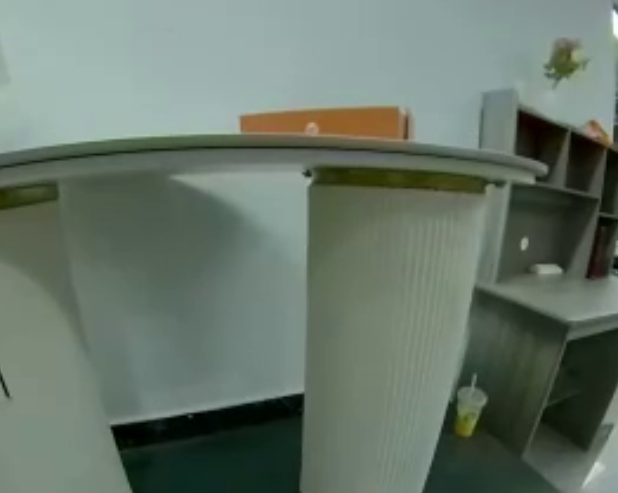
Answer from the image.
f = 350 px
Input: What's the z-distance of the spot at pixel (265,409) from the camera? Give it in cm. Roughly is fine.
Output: roughly 99 cm
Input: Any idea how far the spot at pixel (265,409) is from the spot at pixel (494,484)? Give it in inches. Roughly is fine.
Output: roughly 27 in
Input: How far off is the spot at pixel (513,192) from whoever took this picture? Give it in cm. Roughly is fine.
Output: roughly 120 cm
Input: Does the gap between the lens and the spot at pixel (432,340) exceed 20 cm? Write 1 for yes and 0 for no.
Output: 1
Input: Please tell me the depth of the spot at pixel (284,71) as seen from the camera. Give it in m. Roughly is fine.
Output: roughly 0.86 m
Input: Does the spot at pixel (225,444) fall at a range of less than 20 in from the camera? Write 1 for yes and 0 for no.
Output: 0
